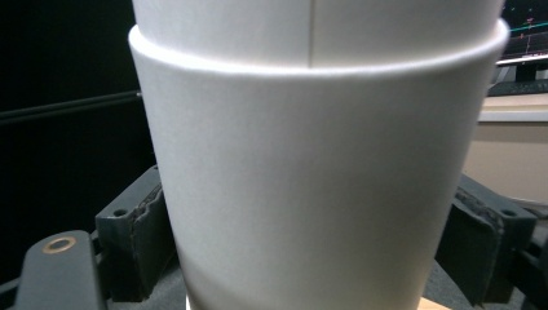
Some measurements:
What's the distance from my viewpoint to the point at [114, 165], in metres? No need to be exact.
1.17 m
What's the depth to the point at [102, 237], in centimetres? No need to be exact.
6 cm
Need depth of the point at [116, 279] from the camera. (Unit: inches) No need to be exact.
3 in
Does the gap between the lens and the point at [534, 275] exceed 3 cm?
yes
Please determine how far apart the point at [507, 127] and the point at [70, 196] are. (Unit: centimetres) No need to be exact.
180 cm
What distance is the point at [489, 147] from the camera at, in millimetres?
1250 mm
